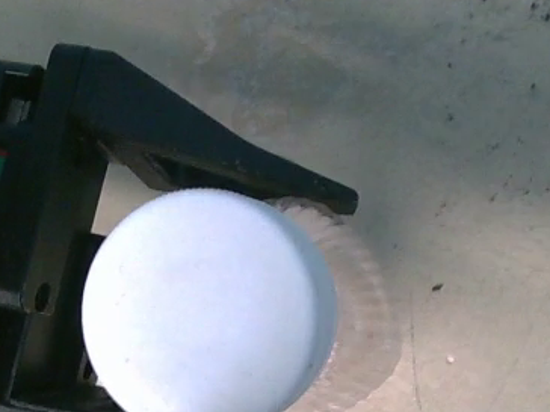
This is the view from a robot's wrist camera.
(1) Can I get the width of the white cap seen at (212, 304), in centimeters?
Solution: The true width of the white cap seen at (212, 304) is 3.8 cm.
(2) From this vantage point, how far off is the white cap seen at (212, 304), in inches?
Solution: The distance from the camera to the white cap seen at (212, 304) is 3.5 in.
